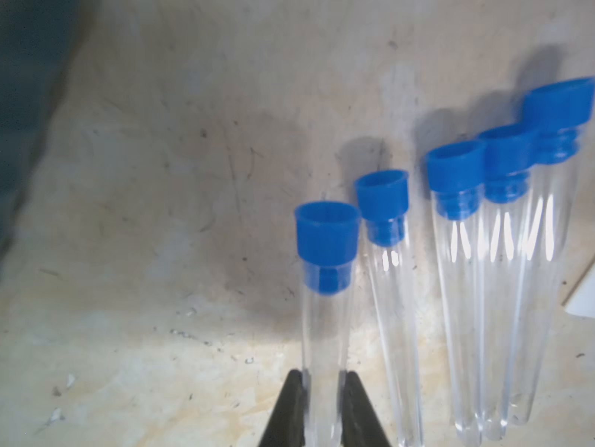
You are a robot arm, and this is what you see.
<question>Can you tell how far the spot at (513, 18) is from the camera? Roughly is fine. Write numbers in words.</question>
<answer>Seven centimetres</answer>
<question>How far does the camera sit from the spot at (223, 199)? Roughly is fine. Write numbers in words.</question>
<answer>Eight centimetres</answer>
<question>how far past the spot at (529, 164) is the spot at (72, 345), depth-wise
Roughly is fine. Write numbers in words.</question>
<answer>Two centimetres</answer>
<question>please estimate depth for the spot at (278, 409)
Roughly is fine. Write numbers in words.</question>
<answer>Seven centimetres</answer>
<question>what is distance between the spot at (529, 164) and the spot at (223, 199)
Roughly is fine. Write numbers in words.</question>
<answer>Nine centimetres</answer>
